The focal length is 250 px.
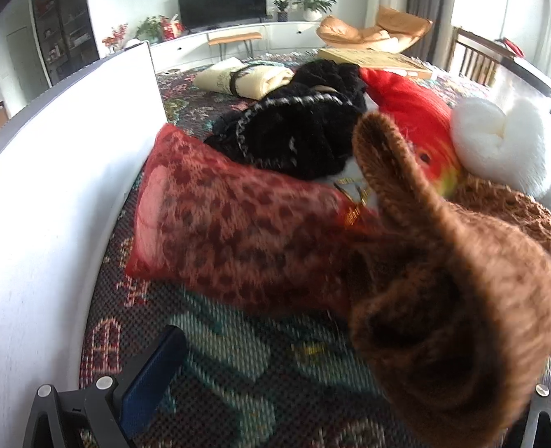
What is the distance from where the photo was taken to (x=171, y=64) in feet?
6.95

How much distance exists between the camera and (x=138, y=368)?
7.0cm

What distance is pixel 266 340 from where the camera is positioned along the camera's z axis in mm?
107

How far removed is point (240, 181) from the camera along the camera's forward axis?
10.3 cm

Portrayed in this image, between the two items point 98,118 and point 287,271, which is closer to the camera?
point 287,271

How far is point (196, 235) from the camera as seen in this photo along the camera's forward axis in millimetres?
102

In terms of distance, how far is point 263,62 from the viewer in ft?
1.25

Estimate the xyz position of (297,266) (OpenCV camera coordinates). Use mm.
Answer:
(8, 16, 97)

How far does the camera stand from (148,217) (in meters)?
0.11

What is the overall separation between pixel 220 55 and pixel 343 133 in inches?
107.04

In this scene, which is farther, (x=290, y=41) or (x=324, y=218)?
(x=290, y=41)

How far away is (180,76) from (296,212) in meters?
0.43

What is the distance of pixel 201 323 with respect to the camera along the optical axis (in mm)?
113

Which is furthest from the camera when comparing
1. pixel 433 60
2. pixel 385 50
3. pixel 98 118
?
pixel 433 60

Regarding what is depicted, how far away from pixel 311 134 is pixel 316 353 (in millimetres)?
98

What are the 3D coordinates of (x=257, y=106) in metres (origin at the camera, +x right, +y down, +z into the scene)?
(-0.009, -0.054, 0.109)

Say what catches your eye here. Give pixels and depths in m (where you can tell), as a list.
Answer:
- white box wall [41,219]
- red plush fish [416,111]: 0.129 m
- tabletop [247,404]: 0.088 m
- red spotted mesh bag [239,227]

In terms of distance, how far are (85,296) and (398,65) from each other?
51.3 cm
